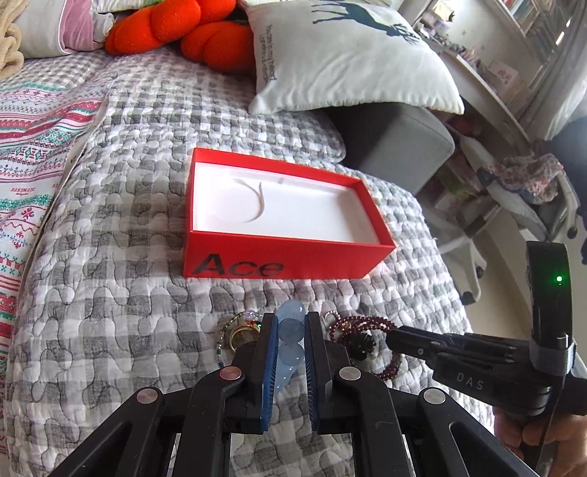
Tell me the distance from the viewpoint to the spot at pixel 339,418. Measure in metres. The spot at pixel 339,418 is at a depth of 0.064 m.
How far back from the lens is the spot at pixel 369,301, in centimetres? From where the picture was taken, the spot at pixel 369,301 is about 26.7 cm away.
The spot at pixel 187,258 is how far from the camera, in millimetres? The spot at pixel 187,258 is at a depth of 182 mm.
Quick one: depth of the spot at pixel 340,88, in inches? Looking through the camera, the spot at pixel 340,88 is about 15.7 in away.
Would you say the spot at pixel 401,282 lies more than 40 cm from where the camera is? no
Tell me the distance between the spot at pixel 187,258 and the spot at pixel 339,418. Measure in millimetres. The spot at pixel 187,258 and the spot at pixel 339,418 are 153 mm apart.
